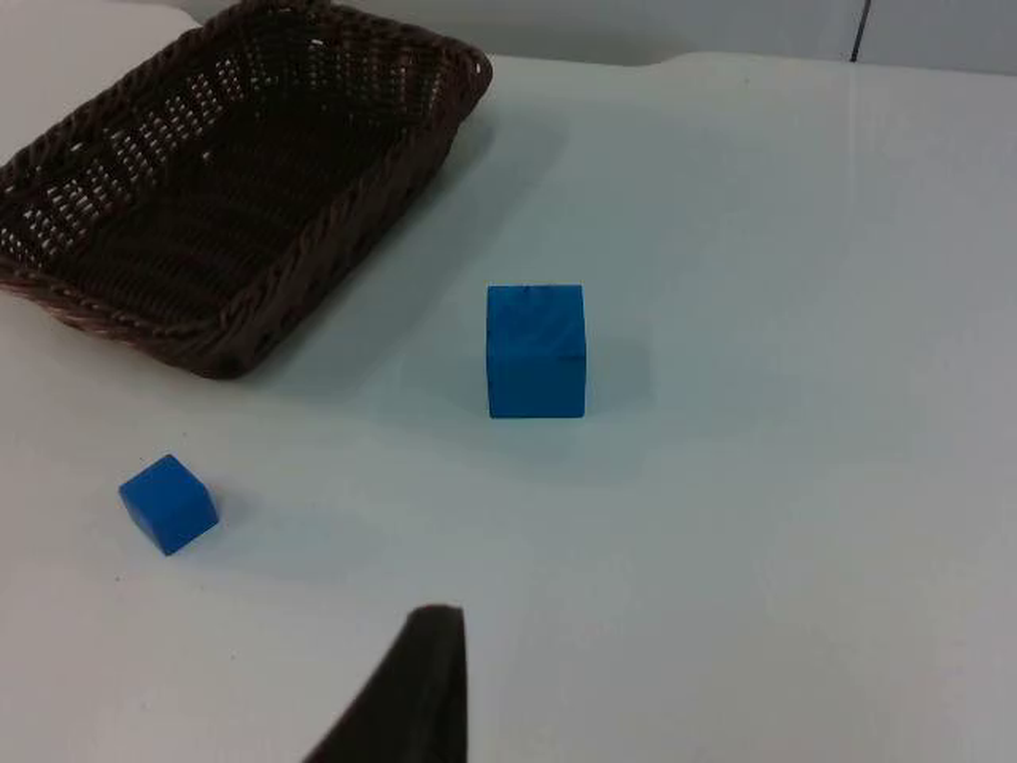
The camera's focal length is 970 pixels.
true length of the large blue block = 6.8 cm
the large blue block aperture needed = 4.8 cm
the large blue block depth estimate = 46.8 cm
